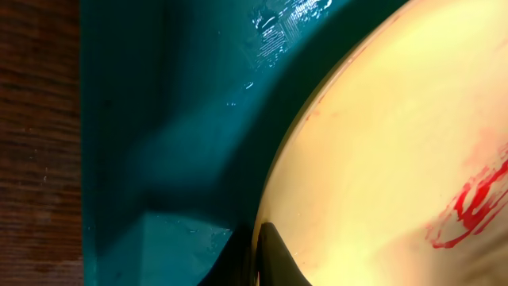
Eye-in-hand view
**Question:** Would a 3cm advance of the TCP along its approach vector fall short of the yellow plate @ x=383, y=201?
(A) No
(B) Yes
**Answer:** A

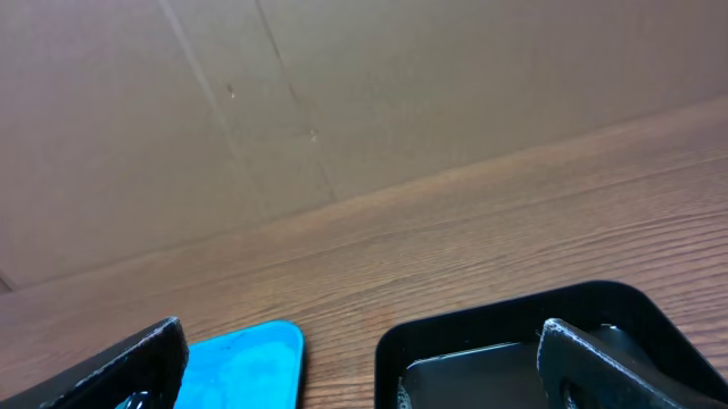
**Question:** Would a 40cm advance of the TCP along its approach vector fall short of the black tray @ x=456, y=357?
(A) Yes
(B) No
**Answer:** B

